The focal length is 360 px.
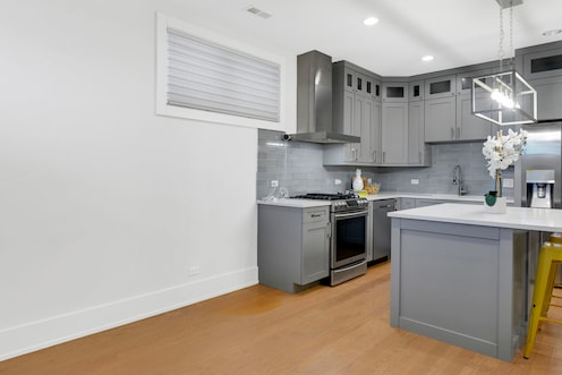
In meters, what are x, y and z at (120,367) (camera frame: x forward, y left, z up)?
(2.28, 1.03, -1.15)

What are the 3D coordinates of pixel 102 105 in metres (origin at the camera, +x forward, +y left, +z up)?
(2.74, 1.42, 0.65)

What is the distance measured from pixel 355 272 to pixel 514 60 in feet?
10.4

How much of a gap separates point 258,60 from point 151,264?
2477mm

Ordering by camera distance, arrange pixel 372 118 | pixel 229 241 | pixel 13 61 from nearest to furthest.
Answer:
pixel 13 61
pixel 229 241
pixel 372 118

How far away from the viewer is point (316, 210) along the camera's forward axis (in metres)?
3.82

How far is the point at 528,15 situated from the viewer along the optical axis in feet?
11.4

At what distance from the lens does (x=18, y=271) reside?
92.9 inches

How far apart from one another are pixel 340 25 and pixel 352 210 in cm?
206

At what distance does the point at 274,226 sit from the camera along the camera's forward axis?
12.9 feet

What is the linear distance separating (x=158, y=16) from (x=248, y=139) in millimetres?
1524

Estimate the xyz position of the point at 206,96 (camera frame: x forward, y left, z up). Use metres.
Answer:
(3.52, 0.75, 0.91)

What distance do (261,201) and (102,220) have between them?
5.80 ft

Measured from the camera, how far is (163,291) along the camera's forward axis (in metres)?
3.21

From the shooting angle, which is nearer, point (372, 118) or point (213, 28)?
point (213, 28)

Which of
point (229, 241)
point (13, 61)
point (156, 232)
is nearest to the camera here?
point (13, 61)

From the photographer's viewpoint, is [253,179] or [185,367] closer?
[185,367]

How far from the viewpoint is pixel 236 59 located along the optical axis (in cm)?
379

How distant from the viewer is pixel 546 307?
3.02 m

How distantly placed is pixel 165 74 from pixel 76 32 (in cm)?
78

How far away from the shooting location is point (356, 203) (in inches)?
173

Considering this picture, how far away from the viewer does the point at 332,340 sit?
275cm

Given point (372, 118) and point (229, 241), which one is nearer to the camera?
point (229, 241)
